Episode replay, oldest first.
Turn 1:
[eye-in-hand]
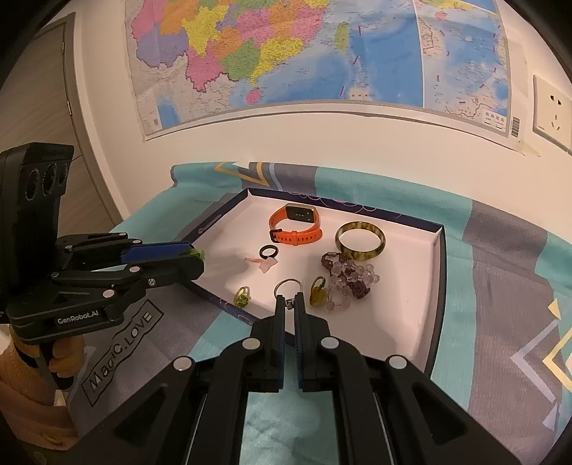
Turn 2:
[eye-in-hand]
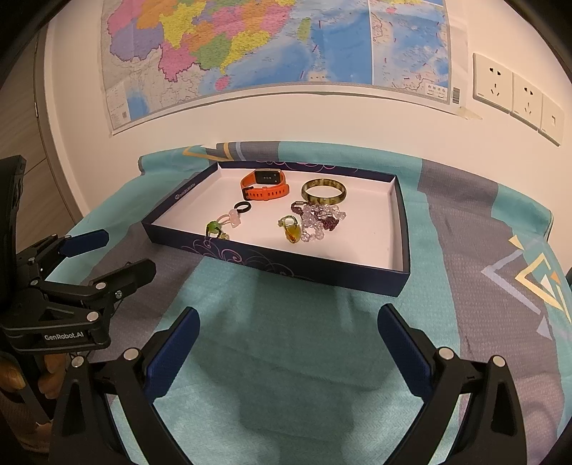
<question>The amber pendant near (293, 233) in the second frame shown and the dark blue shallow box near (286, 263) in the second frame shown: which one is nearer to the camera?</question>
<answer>the dark blue shallow box</answer>
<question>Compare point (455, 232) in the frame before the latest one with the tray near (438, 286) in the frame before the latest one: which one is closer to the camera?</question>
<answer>the tray near (438, 286) in the frame before the latest one</answer>
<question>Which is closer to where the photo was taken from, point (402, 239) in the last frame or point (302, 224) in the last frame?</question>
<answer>point (402, 239) in the last frame</answer>
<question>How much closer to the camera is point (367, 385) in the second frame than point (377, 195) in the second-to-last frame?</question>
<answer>184 mm</answer>
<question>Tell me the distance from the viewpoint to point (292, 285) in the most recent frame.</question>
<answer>189 mm</answer>
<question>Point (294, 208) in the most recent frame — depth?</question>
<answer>266 mm</answer>
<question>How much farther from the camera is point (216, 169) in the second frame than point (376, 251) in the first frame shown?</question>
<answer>125 mm</answer>
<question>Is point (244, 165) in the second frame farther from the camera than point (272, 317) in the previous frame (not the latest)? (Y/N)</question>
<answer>Y</answer>
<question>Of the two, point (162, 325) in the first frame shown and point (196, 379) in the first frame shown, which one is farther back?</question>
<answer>point (162, 325) in the first frame shown</answer>
